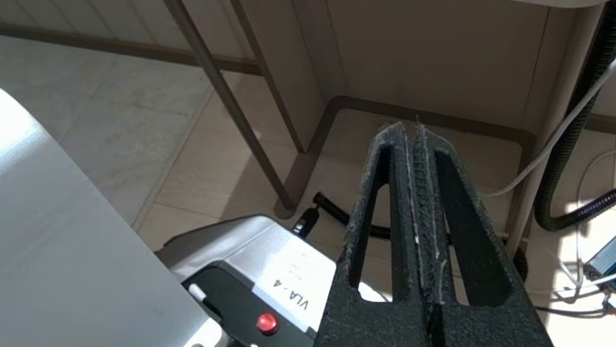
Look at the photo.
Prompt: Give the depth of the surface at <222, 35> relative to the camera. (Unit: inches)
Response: 46.9 inches

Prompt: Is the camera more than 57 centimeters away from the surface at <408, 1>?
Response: yes

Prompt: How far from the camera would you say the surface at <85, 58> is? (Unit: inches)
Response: 55.3 inches

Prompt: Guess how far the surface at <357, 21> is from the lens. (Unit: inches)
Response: 36.0 inches

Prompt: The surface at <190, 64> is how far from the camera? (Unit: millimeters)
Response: 1308 millimeters

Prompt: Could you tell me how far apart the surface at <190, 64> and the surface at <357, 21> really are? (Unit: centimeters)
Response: 54.6 centimeters

